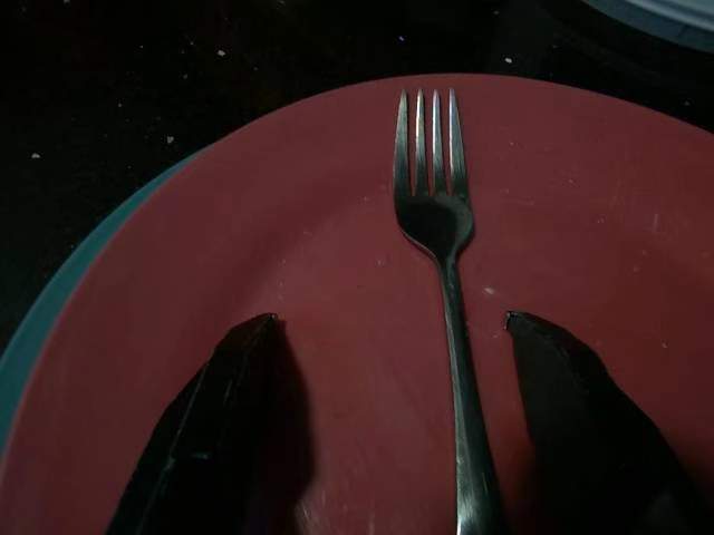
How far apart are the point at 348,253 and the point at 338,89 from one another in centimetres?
6.0

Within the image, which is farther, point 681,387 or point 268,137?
point 268,137

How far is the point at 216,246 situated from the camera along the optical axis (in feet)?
0.373

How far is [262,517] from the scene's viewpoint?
0.087m

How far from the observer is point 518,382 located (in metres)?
0.101

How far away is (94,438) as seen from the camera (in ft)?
0.287

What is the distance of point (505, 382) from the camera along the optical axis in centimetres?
10.1

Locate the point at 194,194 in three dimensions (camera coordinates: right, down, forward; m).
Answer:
(-0.045, -0.018, 0.123)

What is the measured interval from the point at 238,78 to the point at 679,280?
0.598 feet

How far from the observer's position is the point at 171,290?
10.7 centimetres

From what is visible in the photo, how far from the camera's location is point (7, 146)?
169mm

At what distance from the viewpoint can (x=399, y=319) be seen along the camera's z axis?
0.111 m

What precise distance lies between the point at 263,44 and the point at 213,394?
0.192 meters

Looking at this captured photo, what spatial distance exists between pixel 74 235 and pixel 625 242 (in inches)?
6.53

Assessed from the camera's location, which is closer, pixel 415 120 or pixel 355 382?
pixel 355 382

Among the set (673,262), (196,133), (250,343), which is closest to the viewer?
(250,343)

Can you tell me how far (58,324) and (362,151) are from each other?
0.308 ft

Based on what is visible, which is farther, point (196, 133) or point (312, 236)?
point (196, 133)

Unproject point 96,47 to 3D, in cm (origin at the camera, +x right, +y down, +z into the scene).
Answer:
(-12.3, -10.0, 21.1)

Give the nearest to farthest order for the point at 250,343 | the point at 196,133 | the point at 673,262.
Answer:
the point at 250,343 < the point at 673,262 < the point at 196,133

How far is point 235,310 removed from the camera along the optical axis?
0.110m

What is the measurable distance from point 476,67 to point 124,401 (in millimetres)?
203

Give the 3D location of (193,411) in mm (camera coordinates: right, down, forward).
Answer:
(-27, 25, 72)
